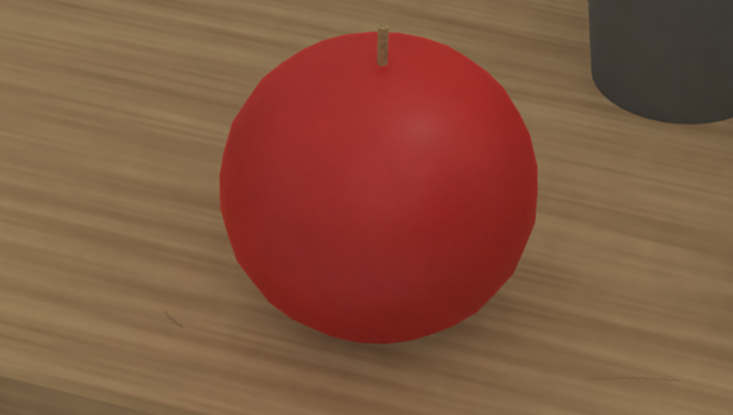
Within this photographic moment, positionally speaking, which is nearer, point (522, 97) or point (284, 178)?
point (284, 178)

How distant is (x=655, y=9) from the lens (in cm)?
66.0

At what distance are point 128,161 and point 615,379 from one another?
0.15 metres

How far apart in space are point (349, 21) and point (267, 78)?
0.459ft

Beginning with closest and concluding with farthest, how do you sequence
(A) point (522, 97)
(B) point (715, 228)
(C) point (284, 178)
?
(C) point (284, 178) → (B) point (715, 228) → (A) point (522, 97)

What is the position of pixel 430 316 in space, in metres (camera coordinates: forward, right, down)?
(0.575, 0.015, 0.025)

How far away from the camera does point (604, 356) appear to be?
0.60 meters

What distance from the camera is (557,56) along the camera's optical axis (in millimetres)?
711

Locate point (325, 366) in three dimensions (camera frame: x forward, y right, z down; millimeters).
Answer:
(596, -10, 39)

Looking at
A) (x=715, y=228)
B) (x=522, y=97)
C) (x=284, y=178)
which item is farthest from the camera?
(x=522, y=97)

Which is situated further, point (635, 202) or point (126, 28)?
point (126, 28)

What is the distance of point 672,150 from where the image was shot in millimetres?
674

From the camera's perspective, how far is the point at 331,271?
56.5 cm

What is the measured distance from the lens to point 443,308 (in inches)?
22.64

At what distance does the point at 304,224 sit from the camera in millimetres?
562

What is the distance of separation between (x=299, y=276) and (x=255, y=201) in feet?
0.07

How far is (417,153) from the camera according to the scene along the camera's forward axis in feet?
1.83

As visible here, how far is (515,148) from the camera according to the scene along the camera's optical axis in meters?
0.58

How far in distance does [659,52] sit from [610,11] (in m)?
0.02

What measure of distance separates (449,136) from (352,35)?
0.149ft

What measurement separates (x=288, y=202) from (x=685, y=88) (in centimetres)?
15.8

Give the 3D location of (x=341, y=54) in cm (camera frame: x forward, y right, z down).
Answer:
(57.9, -0.6, -3.6)

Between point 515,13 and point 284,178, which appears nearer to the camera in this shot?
point 284,178
